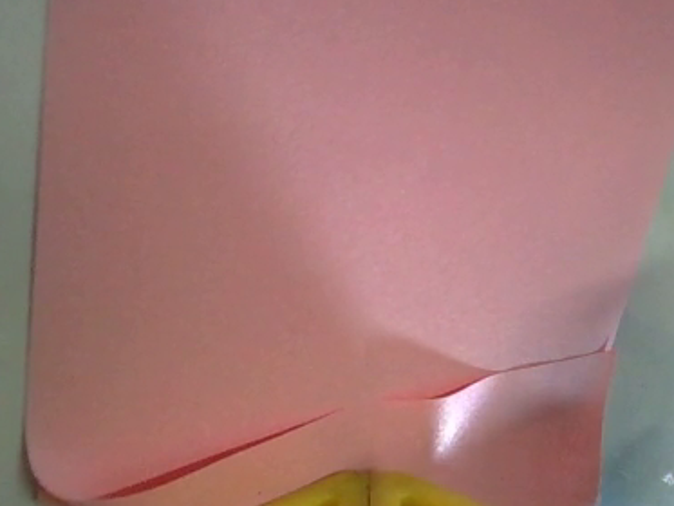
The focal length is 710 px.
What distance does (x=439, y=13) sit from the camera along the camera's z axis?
7.5 cm

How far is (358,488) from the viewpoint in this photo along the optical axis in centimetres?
8.5

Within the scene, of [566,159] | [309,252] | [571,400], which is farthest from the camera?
[571,400]

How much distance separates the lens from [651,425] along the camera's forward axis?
15.7 cm

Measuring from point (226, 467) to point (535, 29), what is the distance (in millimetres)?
63

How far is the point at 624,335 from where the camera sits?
13.3cm

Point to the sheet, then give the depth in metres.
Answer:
(374, 138), 0.074 metres

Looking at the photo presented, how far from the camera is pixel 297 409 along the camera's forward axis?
0.080 m

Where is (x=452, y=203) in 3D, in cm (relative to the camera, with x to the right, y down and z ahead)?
(1.4, -0.6, 8.6)

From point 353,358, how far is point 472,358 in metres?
0.024

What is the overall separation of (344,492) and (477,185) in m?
0.041

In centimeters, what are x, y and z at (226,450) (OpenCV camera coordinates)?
(-1.1, 2.1, 7.5)

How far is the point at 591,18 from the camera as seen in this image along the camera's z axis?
94 millimetres

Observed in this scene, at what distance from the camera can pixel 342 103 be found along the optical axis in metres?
0.070

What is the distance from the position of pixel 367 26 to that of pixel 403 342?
3.9 centimetres

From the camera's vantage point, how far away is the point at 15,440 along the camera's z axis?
0.059 meters

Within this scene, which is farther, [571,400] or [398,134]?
[571,400]

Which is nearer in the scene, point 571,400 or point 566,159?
point 566,159
